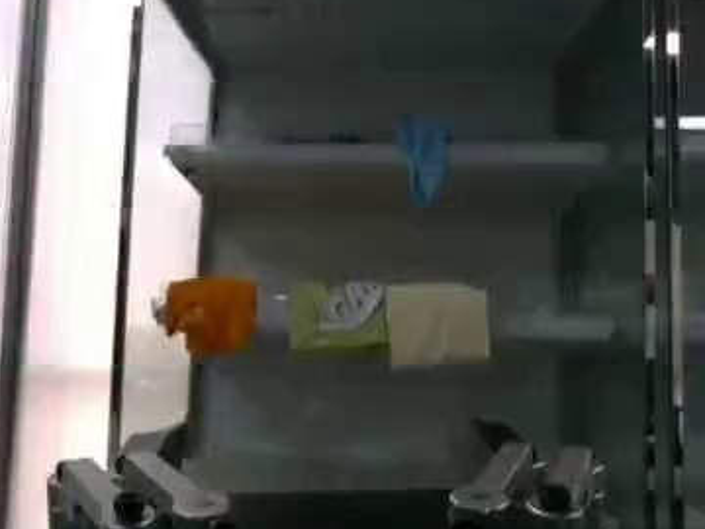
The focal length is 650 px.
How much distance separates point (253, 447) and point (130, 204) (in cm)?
71.8

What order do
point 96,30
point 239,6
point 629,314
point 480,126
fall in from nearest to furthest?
point 629,314 < point 239,6 < point 480,126 < point 96,30

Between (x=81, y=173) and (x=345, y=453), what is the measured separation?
119.2cm

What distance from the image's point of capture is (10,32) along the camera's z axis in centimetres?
207.2

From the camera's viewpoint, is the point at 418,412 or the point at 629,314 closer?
the point at 629,314

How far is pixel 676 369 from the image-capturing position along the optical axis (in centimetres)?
110.0

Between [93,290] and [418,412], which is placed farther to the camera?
[93,290]

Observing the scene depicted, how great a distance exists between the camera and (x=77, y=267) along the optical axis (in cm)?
195.6

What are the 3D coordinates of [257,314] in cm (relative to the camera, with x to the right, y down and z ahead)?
(-19.3, 10.1, 129.3)

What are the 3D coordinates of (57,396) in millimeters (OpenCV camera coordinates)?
(-909, 406, 1916)

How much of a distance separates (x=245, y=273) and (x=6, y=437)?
96.7cm

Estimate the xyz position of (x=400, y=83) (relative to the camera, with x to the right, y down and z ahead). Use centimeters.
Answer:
(12.1, -47.0, 173.3)

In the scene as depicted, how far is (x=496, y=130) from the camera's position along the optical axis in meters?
1.708

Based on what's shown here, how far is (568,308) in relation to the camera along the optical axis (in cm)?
152.1

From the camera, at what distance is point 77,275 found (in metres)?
1.953

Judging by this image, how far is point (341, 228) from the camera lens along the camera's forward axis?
1687 mm

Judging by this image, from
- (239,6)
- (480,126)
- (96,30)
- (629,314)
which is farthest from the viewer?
(96,30)

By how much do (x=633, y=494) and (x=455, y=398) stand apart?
0.499 m

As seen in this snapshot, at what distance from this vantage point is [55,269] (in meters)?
1.963

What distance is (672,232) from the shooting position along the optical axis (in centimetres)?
112.1

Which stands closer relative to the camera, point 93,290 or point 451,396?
point 451,396

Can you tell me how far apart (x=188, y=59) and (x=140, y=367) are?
0.780m

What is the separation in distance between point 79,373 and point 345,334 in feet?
3.552
